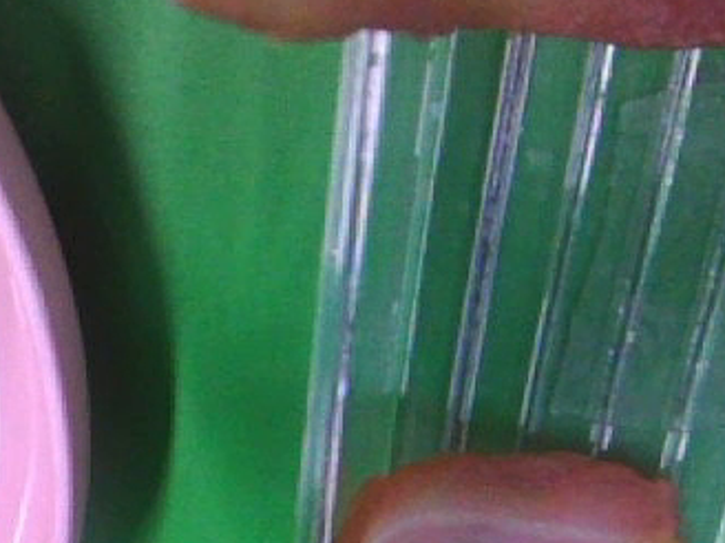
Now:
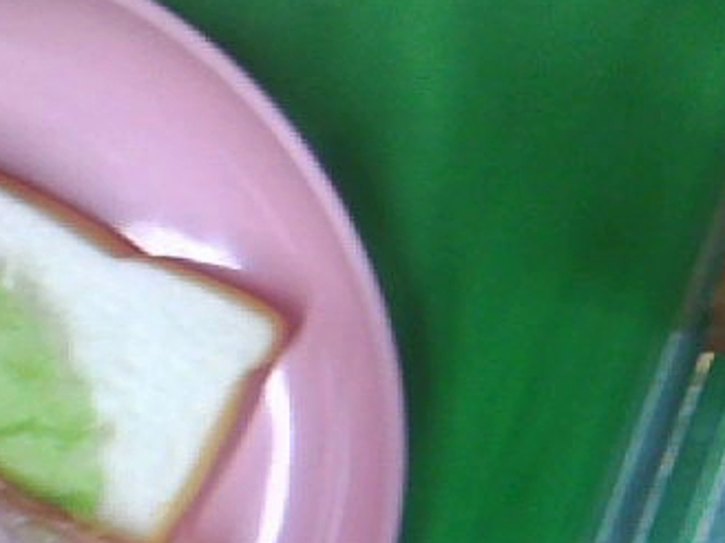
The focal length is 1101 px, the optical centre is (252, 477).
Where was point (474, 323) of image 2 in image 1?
[183, 49]
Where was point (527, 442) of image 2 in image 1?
[295, 220]
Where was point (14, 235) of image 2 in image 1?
out of view
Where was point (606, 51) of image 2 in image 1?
out of view
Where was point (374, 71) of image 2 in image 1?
out of view
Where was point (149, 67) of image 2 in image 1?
out of view
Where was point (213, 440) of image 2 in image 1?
out of view
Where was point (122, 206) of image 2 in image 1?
out of view
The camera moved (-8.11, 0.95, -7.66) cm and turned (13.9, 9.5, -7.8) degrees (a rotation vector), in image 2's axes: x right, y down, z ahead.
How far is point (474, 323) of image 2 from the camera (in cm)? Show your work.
Same point in image 1: (183, 49)
Lens distortion: small
Corrected for the turn = (183, 49) rotated by (-13.9, -9.5, 7.8) degrees = (45, 312)
Disparity in x = 45 − 474 = -429 px
Pixels from centre = 45 − 252 = -207 px
Depth = (focal length × move right − pixels from centre × move ahead) ÷ disparity = (1101 × (-8.11) − (-207) × (-7.66)) ÷ (-429) = (-8929.11 − 1585.62) ÷ (-429) = -10514.73 ÷ (-429) = 24.5 cm
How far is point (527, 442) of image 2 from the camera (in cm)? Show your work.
Same point in image 1: (295, 220)
Lens distortion: small
Corrected for the turn = (295, 220) rotated by (-13.9, -9.5, 7.8) degrees = (128, 486)
Disparity in x = 128 − 527 = -399 px
Pixels from centre = 128 − 252 = -124 px
Depth = (focal length × move right − pixels from centre × move ahead) ÷ disparity = (1101 × (-8.11) − (-124) × (-7.66)) ÷ (-399) = (-8929.11 − 949.84) ÷ (-399) = -9878.95 ÷ (-399) = 24.8 cm
